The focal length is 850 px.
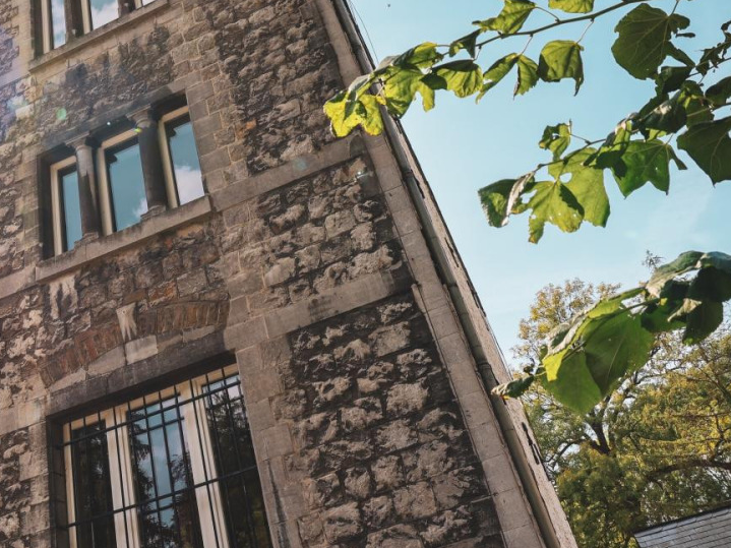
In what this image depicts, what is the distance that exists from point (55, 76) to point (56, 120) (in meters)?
0.59

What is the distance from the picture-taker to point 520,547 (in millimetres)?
5233

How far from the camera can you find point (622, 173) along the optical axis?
285 centimetres

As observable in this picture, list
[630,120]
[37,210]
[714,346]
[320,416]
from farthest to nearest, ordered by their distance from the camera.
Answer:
[714,346] → [37,210] → [320,416] → [630,120]

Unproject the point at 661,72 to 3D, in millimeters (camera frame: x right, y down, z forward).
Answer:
(908, -639, 2770)

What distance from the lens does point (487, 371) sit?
5.82m

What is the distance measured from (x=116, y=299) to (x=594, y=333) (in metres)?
5.16

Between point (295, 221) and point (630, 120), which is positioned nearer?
point (630, 120)

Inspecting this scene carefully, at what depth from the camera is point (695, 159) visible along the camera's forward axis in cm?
279

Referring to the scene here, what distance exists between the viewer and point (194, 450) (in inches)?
245

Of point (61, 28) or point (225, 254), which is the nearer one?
point (225, 254)

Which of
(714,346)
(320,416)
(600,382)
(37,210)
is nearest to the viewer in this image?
(600,382)

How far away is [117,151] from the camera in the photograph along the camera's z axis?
770 centimetres

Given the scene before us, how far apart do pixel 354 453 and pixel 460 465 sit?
26.5 inches

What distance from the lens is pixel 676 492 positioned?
27388 millimetres

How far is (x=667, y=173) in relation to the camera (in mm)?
2880

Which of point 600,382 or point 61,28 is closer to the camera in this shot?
point 600,382

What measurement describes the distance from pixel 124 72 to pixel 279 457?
13.4 ft

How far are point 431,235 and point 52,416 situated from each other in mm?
3224

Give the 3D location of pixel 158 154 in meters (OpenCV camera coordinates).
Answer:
(-1.87, -1.07, 7.41)

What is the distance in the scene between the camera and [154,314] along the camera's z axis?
21.4ft

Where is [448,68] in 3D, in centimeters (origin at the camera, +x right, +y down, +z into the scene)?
(29, -72, 299)

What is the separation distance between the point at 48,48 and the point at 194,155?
107 inches
